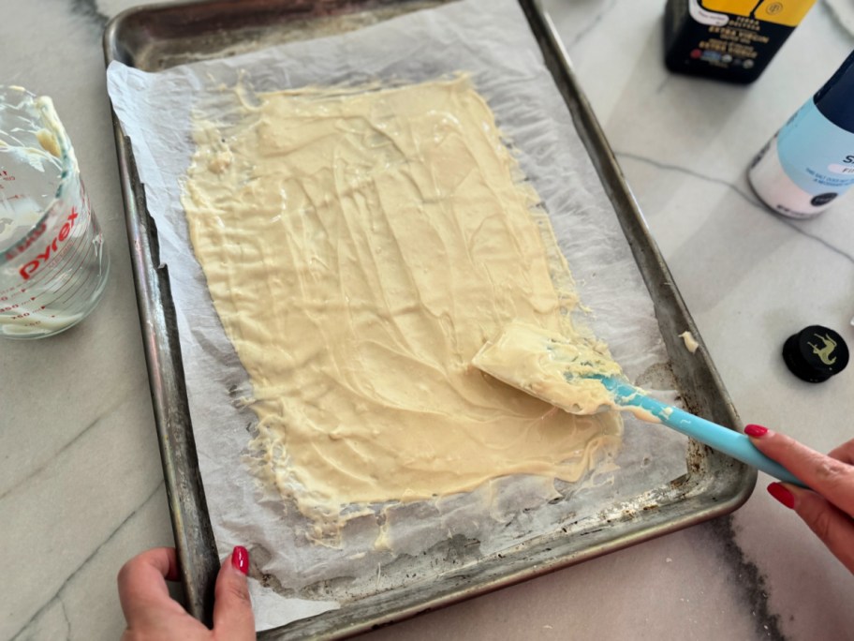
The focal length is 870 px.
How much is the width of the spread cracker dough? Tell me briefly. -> Maybe 21.8 centimeters.
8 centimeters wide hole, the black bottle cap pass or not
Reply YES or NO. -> YES
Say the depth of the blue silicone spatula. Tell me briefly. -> Somewhere near 50.9 centimeters.
